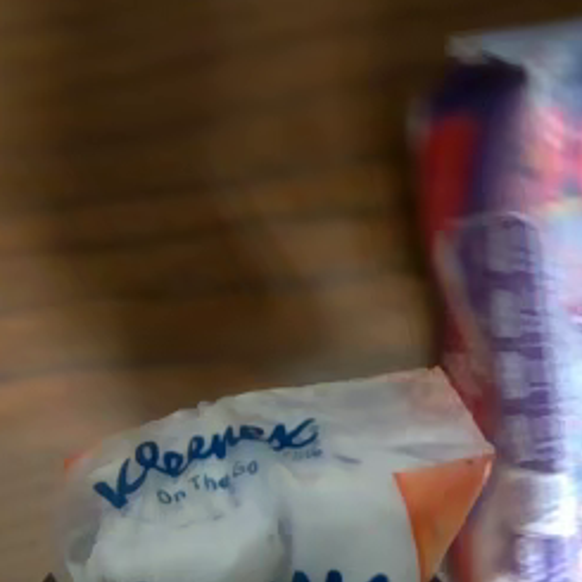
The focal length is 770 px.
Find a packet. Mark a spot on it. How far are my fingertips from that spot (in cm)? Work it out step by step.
Where the fingertips would meet: pixel (215, 552), depth ≈ 9.5 cm
Packet: pixel (267, 514), depth ≈ 6.9 cm
Forward = object depth - fingertip depth = 6.9 - 9.5 = -2.6 cm
Right of the fingertips ≈ 0.5 cm
Down from the fingertips ≈ -1.3 cm
Straight-line distance = √(forward² + right² + down²) = √((-2.6)² + 0.5² + (-1.3)²) = 2.9 cm
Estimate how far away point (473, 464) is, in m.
0.076
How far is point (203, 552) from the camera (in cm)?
6.8
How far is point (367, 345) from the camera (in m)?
0.171
